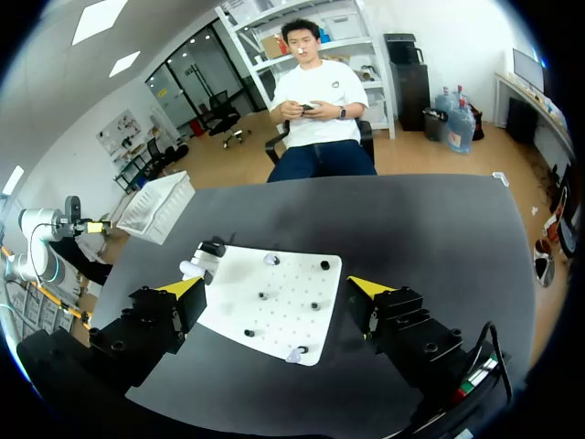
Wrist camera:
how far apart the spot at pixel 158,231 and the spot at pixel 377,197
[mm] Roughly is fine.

548 millimetres

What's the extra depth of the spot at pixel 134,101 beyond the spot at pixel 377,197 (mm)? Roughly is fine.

2449 millimetres

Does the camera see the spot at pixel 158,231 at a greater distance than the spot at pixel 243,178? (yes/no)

no

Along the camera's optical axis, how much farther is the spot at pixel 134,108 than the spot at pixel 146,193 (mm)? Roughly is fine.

2114 millimetres

